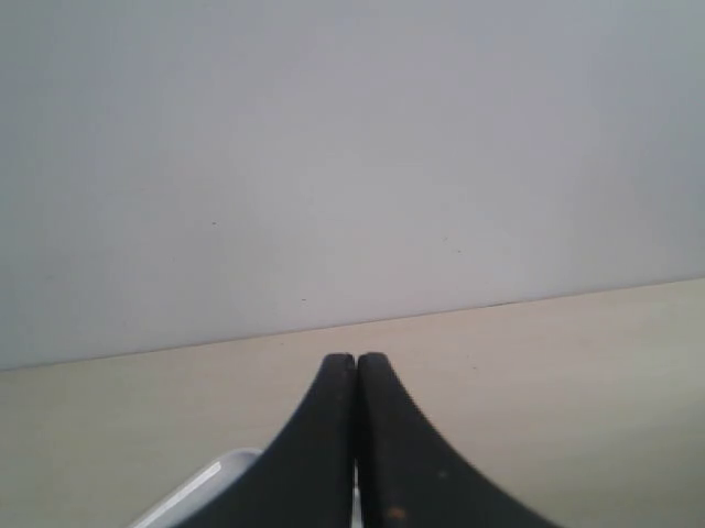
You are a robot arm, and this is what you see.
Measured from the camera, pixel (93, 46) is 0.61m away.
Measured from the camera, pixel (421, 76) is 0.61m away.
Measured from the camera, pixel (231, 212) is 0.67m away.
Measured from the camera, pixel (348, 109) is 0.63m away.
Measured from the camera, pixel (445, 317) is 0.70m away.
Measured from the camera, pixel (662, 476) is 0.40m away.
